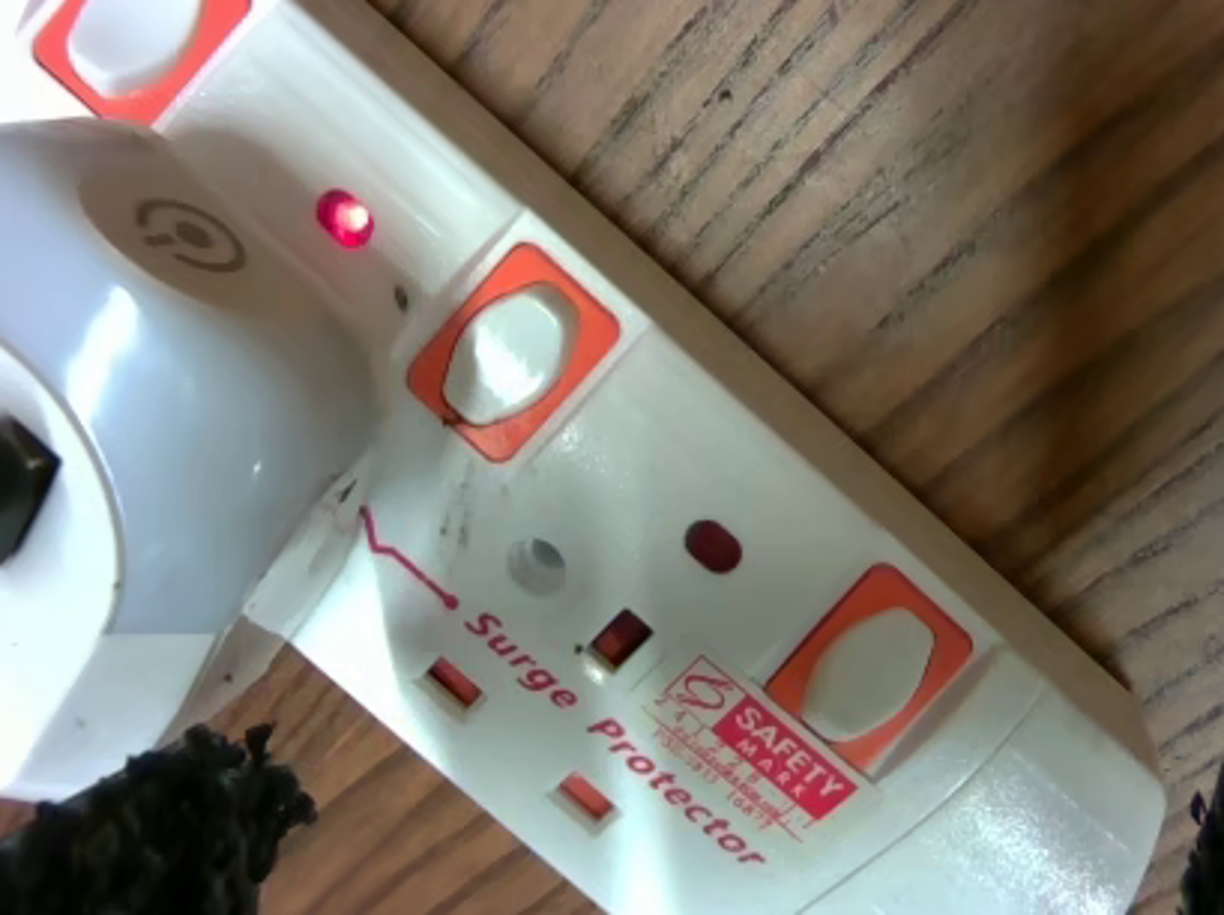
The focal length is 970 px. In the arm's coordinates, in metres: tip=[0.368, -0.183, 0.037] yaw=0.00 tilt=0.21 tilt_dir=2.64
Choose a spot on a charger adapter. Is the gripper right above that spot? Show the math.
Charger adapter: at (94, 438)
Where the gripper would land: (773, 677)
Gap right in the picture ~ -0.052 m
Gap up in the picture ~ 0.038 m
Picture right, in the arm's axes = (cos(yaw), sin(yaw)) = (cos(0.00), sin(0.00)) = (1.000, 0.000)
Picture up, in the arm's axes = (-sin(yaw), cos(yaw)) = (0.000, 1.000)
Move = gap right * picture right + gap up * picture up = -0.052 * (1.000, 0.000) + 0.038 * (0.000, 1.000) = (-0.052, 0.038) m
Goal = tip + move = (0.368, -0.183) + (-0.052, 0.038) = (0.316, -0.145) m
Distance to move = sqrt((-0.052)**2 + 0.038**2) = 0.064 m
Lined up (within 0.02 m)? 0.064 >= 0.02, so no
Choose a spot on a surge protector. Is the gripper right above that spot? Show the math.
Surge protector: at (782, 572)
Where the gripper would land: (773, 677)
Gap right in the picture ~ 0.000 m
Gap up in the picture ~ 0.013 m
Picture right, in the arm's axes = (cos(yaw), sin(yaw)) = (cos(0.00), sin(0.00)) = (1.000, 0.000)
Picture up, in the arm's axes = (-sin(yaw), cos(yaw)) = (0.000, 1.000)
Move = gap right * picture right + gap up * picture up = 0.000 * (1.000, 0.000) + 0.013 * (0.000, 1.000) = (0.000, 0.013) m
Goal = tip + move = (0.368, -0.183) + (0.000, 0.013) = (0.368, -0.170) m
Distance to move = sqrt(0.000**2 + 0.013**2) = 0.013 m
Lined up (within 0.02 m)? 0.013 < 0.02, so yes
